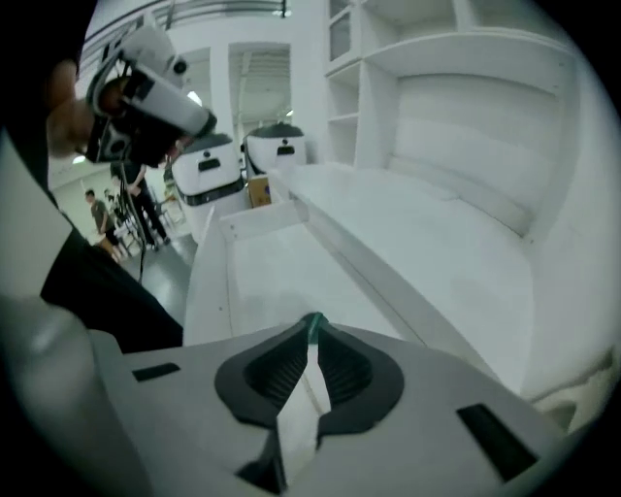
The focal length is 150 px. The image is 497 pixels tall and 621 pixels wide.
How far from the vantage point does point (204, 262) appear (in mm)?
218

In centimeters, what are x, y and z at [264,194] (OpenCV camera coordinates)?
(-36.2, -41.7, 103.5)

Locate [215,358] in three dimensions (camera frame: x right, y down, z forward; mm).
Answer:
(-42, 48, 48)

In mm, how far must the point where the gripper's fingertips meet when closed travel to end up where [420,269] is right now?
151

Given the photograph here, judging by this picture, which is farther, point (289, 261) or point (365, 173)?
point (365, 173)

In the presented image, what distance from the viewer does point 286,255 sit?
379 mm

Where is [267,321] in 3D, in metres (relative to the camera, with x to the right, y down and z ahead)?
(-0.082, 0.130, 0.243)

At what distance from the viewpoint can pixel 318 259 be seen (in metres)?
0.366

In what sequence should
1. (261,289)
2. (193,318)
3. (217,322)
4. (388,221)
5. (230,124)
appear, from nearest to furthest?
1. (193,318)
2. (217,322)
3. (388,221)
4. (261,289)
5. (230,124)

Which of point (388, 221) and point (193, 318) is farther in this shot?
point (388, 221)

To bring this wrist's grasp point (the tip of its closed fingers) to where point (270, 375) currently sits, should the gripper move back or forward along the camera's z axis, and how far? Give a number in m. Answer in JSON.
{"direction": "back", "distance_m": 0.047}

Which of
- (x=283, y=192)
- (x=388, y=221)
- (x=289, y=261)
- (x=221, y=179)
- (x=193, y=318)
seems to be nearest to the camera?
(x=193, y=318)

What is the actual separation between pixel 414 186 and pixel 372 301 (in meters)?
0.458

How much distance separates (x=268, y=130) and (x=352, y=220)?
1.331 meters

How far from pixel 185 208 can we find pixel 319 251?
1.213 metres

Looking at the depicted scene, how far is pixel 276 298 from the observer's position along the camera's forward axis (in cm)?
28.1

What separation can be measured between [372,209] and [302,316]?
25.2cm

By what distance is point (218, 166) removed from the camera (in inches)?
35.95

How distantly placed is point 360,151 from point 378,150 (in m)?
0.124

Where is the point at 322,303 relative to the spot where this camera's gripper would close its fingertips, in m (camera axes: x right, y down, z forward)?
(0.027, 0.050, 0.166)

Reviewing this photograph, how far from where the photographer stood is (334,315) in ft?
0.826

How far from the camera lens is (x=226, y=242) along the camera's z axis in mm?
423

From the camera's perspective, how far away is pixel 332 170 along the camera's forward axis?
62.6 cm

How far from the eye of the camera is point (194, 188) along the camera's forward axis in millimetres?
867

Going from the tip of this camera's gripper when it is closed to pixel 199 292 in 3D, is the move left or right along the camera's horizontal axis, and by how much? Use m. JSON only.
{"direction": "left", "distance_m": 0.149}

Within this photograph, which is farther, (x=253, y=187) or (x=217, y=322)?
(x=253, y=187)

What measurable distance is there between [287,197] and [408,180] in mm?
510
